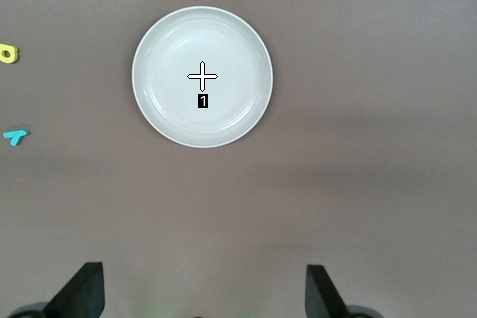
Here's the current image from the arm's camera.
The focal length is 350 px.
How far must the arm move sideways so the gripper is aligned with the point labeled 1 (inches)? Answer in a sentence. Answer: Seen from the wrist camera, the point labeled 1 is offset from the fingertips by 1.1 in to the left.
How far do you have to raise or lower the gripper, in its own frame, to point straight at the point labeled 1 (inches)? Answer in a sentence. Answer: The up/down move of the end effector in its own frame that lines it up with the point labeled 1 is 4.8 in up.
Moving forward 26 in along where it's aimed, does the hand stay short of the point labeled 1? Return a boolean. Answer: false
